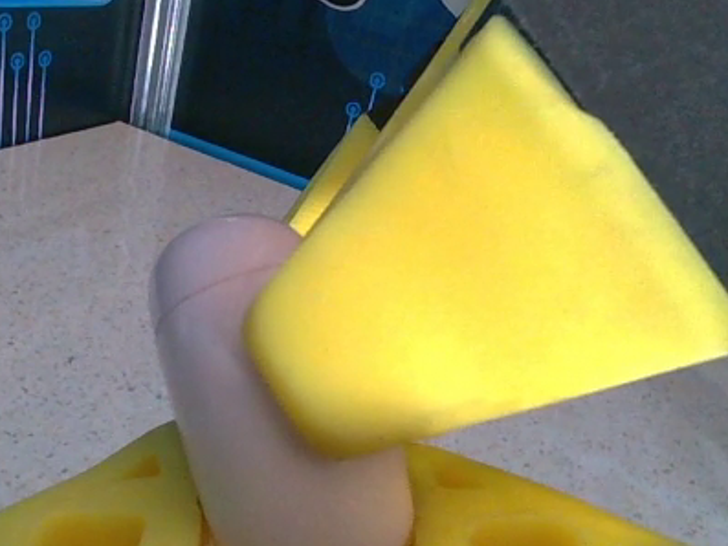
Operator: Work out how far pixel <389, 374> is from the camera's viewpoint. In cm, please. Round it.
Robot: 6
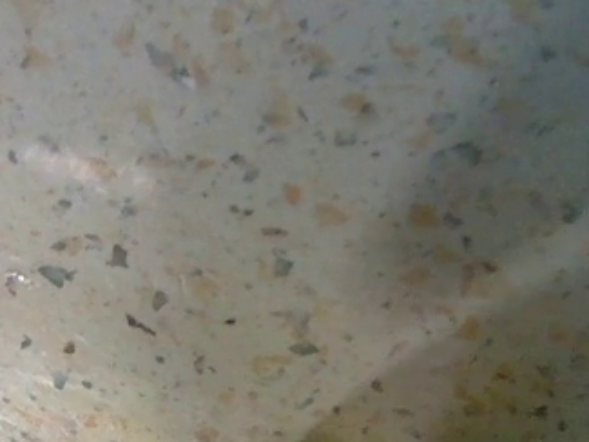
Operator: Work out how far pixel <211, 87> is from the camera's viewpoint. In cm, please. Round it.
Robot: 7
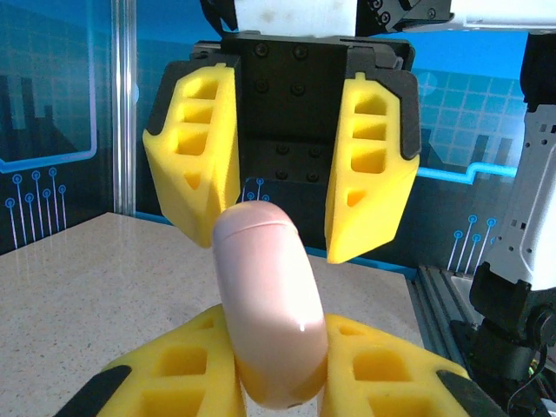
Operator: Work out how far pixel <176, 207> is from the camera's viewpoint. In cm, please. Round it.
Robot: 10
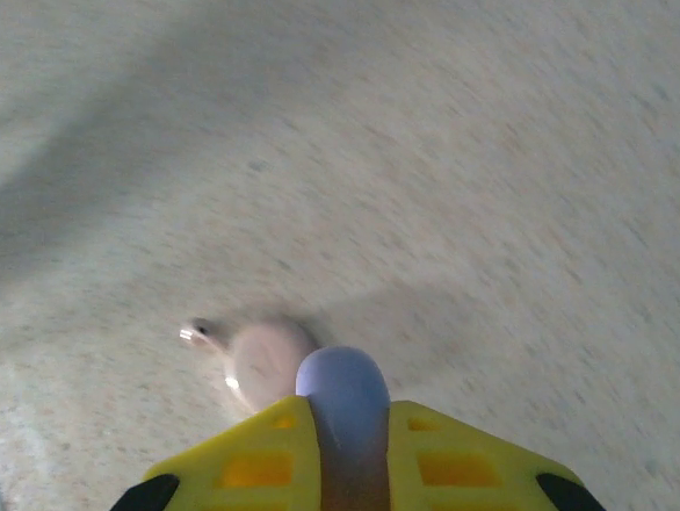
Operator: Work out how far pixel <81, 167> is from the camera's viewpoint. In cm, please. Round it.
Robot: 36
